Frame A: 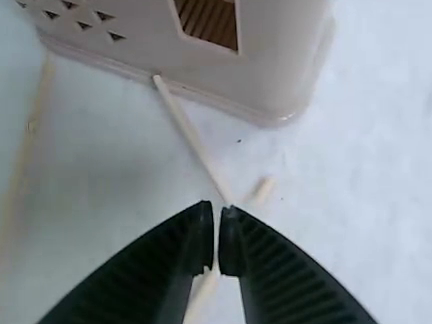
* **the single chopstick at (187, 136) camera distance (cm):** 21.9
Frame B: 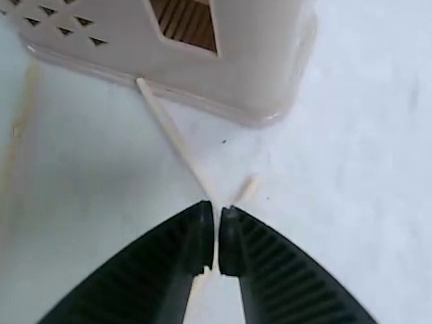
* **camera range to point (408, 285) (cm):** 19.0
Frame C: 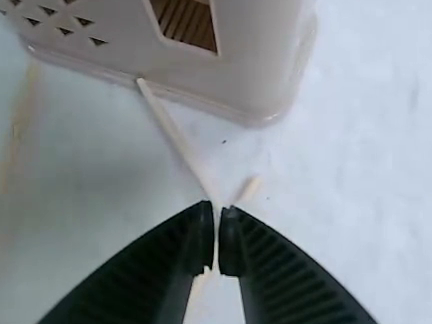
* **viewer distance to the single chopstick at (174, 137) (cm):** 22.0
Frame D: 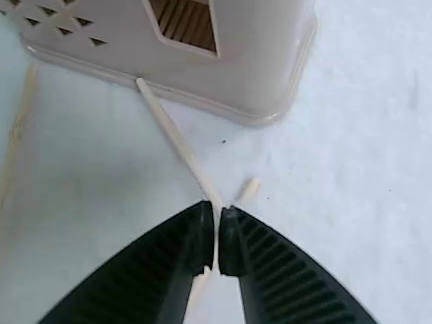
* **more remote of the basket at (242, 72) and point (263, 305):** basket at (242, 72)
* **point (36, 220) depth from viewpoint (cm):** 21.5
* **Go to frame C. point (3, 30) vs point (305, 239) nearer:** point (305, 239)
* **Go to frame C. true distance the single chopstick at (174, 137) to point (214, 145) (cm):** 2.0
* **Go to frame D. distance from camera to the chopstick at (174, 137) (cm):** 22.0
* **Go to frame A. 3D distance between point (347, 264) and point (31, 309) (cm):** 14.0
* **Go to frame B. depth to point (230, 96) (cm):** 20.3
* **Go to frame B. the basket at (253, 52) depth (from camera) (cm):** 15.7
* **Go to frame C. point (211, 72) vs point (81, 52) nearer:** point (211, 72)
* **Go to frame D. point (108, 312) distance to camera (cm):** 9.3
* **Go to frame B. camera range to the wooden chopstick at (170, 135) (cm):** 22.0
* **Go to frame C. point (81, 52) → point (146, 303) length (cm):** 15.5
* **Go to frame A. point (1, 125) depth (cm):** 23.1
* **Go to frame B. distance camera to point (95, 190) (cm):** 21.6
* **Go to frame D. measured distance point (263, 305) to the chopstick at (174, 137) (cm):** 13.4
